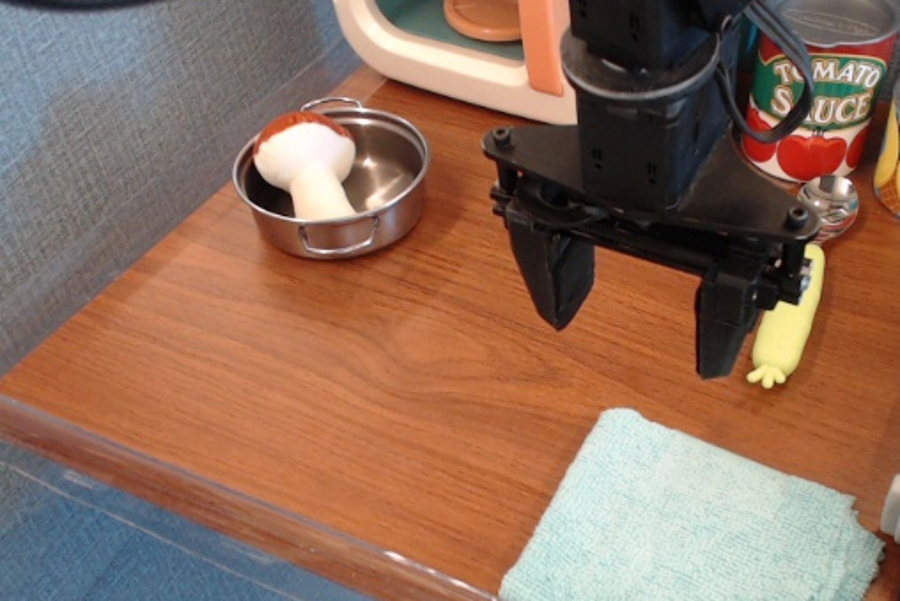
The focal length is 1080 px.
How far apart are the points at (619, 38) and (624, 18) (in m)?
0.006
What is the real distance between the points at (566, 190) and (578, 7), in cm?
7.7
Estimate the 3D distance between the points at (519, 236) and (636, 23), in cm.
9.3
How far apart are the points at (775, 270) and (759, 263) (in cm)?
0.6
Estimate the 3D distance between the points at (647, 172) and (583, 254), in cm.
7.1
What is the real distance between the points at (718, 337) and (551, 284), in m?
0.057
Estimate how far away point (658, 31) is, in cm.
25.1
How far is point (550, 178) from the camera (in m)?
0.312
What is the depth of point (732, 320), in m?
0.312
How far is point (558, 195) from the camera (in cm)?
33.1
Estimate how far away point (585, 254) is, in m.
0.357
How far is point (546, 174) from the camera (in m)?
0.312
